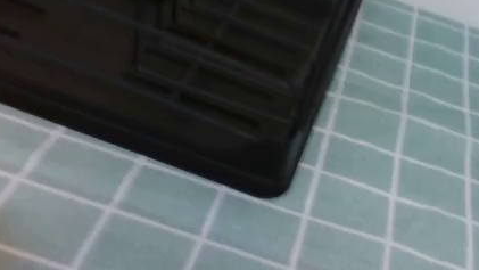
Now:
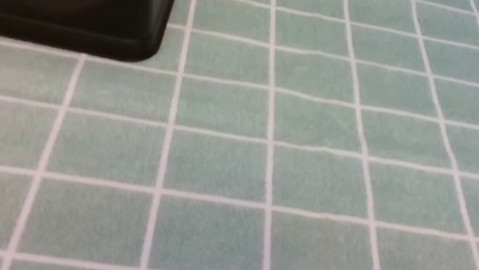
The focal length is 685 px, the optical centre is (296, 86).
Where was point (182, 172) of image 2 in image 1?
out of view
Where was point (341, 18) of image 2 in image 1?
[462, 174]
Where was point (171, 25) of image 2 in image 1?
[302, 164]
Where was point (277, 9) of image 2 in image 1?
[401, 158]
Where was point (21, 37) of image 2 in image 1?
[174, 164]
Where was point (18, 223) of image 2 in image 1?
out of view
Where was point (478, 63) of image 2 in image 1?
out of view
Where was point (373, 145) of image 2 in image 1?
out of view
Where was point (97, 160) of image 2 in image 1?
out of view
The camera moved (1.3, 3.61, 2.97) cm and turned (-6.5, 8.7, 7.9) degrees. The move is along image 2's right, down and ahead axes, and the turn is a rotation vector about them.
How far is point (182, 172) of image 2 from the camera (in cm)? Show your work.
In image 1: out of view, so can't triangulate
Estimated depth ~ 28.9 cm
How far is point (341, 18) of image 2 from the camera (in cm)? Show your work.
In image 1: (462, 174)
Lens distortion: small
Without the rotation = (462, 174) rotated by (6.5, -8.7, -7.9) degrees = (359, 79)
Disparity in y = 79 - 18 = 61 px
Pixels from centre = 79 - 86 = -7 px
Depth = (focal length * move down - pixels from centre * move ahead) / disparity = (685 * 3.61 - (-7) * 2.97) / 61 = (2472.85 - (-20.79)) / 61 = 2493.64 / 61 = 40.9 cm
